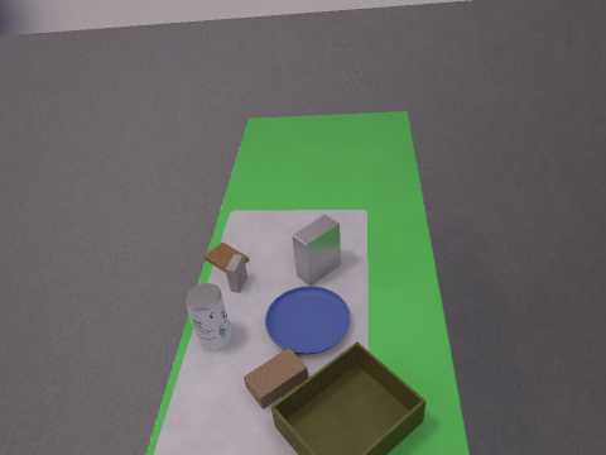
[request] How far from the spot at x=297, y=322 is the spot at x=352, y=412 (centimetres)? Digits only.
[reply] 21.2
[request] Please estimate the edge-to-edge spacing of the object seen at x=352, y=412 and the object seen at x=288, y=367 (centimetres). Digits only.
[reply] 3.3
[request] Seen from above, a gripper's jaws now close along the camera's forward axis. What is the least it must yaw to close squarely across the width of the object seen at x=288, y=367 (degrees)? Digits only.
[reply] 37
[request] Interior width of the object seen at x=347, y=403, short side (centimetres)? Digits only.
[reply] 14.0
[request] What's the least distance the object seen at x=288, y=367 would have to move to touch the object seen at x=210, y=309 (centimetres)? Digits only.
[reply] 9.8
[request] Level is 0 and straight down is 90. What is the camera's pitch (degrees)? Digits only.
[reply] 40
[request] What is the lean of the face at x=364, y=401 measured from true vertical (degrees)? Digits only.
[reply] 90
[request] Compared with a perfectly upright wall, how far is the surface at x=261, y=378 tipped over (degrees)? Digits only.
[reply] 90
